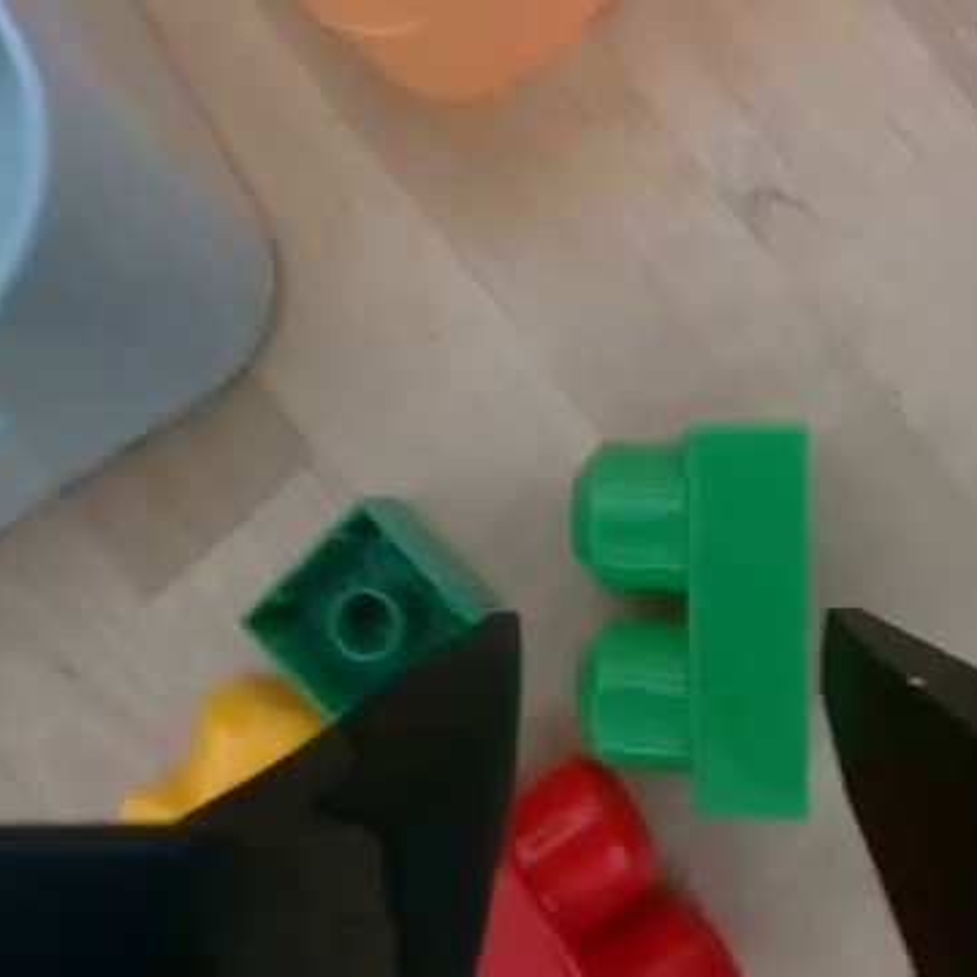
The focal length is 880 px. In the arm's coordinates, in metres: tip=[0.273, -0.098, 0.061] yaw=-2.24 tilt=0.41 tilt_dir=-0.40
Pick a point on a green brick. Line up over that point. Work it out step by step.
Green brick: at (704, 652)
Where the gripper would land: (673, 614)
Offset right in the image ~ 0.005 m
Offset up in the image ~ -0.005 m
Image right, in the arm's axes = (cos(yaw), sin(yaw)) = (cos(-2.24), sin(-2.24)) = (-0.620, -0.784)
Image up, in the arm's axes = (-sin(yaw), cos(yaw)) = (0.784, -0.620)
Move = offset right * image right + offset up * image up = 0.005 * (-0.620, -0.784) + (-0.005) * (0.784, -0.620) = (-0.007, -0.001) m
Target = tip + move = (0.273, -0.098) + (-0.007, -0.001) = (0.266, -0.099) m
Distance to move = sqrt((-0.007)**2 + (-0.001)**2) = 0.007 m
Lined up before moving (within 0.02 m)? 0.007 < 0.02, so yes
